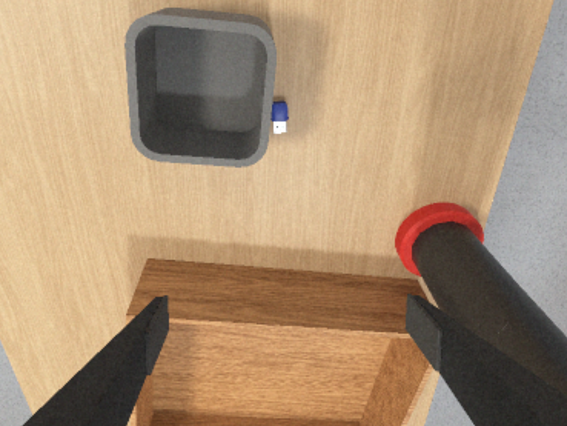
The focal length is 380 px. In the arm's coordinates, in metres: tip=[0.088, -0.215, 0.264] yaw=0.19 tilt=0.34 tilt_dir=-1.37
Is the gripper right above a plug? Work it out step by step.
Plug: at (280, 116)
Going straight down, the gripper lands at: (269, 122)
Gap right in the picture ≈ 0.012 m
Gap up in the picture ≈ -0.013 m
Picture right, in the arm's axes = (cos(yaw), sin(yaw)) = (cos(0.19), sin(0.19)) = (0.982, 0.189)
Picture up, in the arm's axes = (-sin(yaw), cos(yaw)) = (-0.189, 0.982)
Move = gap right × picture right + gap up × picture up = 0.012 × (0.982, 0.189) + (-0.013) × (-0.189, 0.982) = (0.014, -0.010) m
Goal = tip + move = (0.088, -0.215) + (0.014, -0.010) = (0.102, -0.225) m
Length of the move = √(0.014² + (-0.010)²) = 0.017 m
Lined up (within 0.02 m)? 0.017 < 0.02, so yes
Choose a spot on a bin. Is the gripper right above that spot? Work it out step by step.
Bin: at (200, 86)
Going straight down, the gripper lands at: (269, 122)
Gap right in the picture ≈ -0.060 m
Gap up in the picture ≈ 0.012 m
Picture right, in the arm's axes = (cos(yaw), sin(yaw)) = (cos(0.19), sin(0.19)) = (0.982, 0.189)
Picture up, in the arm's axes = (-sin(yaw), cos(yaw)) = (-0.189, 0.982)
Move = gap right × picture right + gap up × picture up = -0.060 × (0.982, 0.189) + 0.012 × (-0.189, 0.982) = (-0.061, 0.000) m
Goal = tip + move = (0.088, -0.215) + (-0.061, 0.000) = (0.027, -0.215) m
Length of the move = √((-0.061)² + 0.000²) = 0.061 m
Lined up (within 0.02 m)? 0.061 ≥ 0.02, so no
